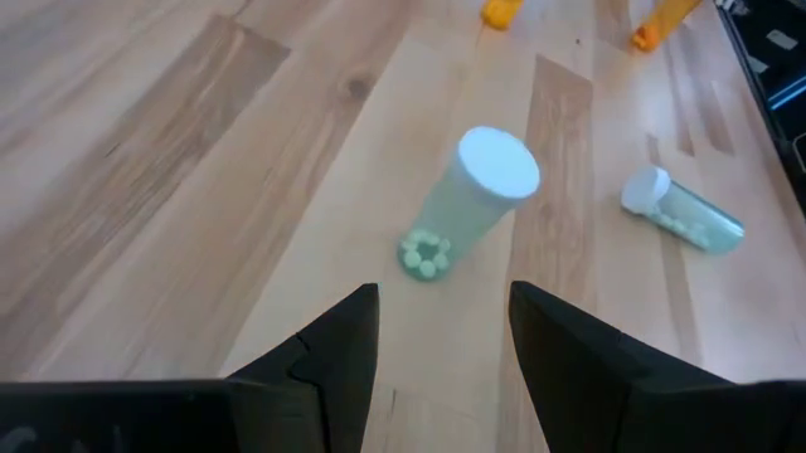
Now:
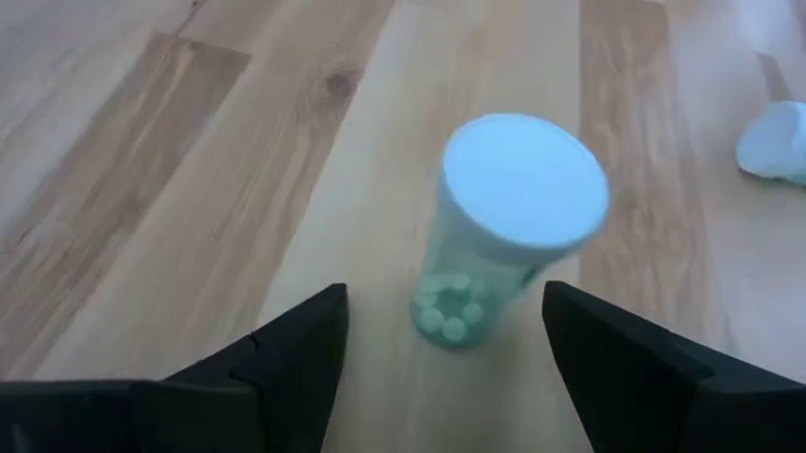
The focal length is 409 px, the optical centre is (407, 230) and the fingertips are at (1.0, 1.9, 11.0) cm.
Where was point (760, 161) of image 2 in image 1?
[633, 201]
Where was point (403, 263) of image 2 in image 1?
[396, 222]
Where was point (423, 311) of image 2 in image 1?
[407, 253]
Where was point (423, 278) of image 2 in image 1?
[410, 231]
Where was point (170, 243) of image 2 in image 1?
[228, 174]
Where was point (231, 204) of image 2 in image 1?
[274, 156]
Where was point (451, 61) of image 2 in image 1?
[441, 88]
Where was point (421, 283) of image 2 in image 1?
[408, 234]
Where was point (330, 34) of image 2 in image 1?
[353, 47]
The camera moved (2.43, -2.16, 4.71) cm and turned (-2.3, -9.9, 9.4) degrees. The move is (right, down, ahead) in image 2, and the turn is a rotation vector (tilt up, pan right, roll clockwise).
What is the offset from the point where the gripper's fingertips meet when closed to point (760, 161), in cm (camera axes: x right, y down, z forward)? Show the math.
In image 1: (633, 201)
Lens distortion: small
Without the rotation = (633, 201) rotated by (2.3, 9.9, -9.4) degrees = (727, 132)
Shift in x = 727 - 760 = -33 px
Pixels from centre = 727 - 407 = 320 px
Depth = (focal length * move right - pixels from centre * move ahead) / shift = (409 * 2.43 - 320 * 4.71) / (-33) = (993.87 - 1507.2) / (-33) = -513.33 / (-33) = 15.6 cm
Right of the camera ≈ 13.7 cm
Down from the camera ≈ -2.7 cm
From the fingertips = (right, down, depth) - fingertips = (13.7, -2.7, 15.6) - (1.0, 1.9, 11.0) = (12.7, -4.6, 4.6) cm
Would the fingertips close on that exact spot? no
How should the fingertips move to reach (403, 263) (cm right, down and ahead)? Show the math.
In image 1: (396, 222)
Lens distortion: small
Without the rotation = (396, 222) rotated by (2.3, 9.9, -9.4) degrees = (464, 202)
Shift in x = 464 - 403 = 61 px
Pixels from centre = 464 - 407 = 57 px
Depth = (focal length * move right - pixels from centre * move ahead) / shift = (409 * 2.43 - 57 * 4.71) / 61 = (993.87 - 268.47) / 61 = 725.4 / 61 = 11.9 cm
Right of the camera = (x - centre x) * depth / focal length = (403 - 407) * 11.9 / 409 = -0.1 cm
Down from the camera = (y - centre y) * depth / focal length = (263 - 230) * 11.9 / 409 = 1.0 cm
From the fingertips = (right, down, depth) - fingertips = (-0.1, 1.0, 11.9) - (1.0, 1.9, 11.0) = (-1.1, -0.9, 0.9) cm
Would the fingertips close on that exact spot? maybe
